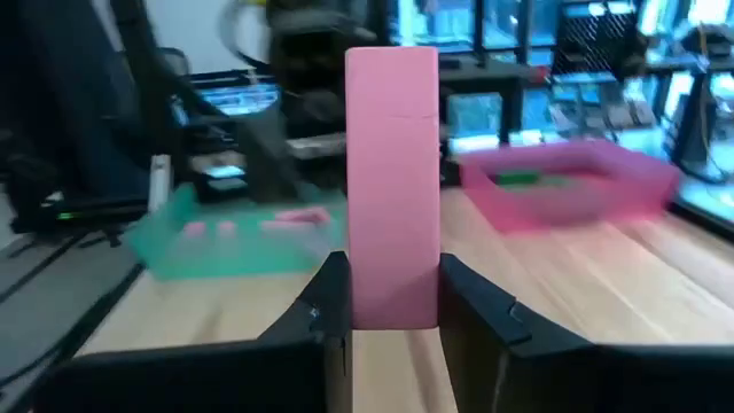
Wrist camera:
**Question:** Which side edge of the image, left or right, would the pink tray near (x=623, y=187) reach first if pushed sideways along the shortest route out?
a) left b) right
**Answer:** b)

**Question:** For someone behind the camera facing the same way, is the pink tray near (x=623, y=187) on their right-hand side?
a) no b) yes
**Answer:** b)

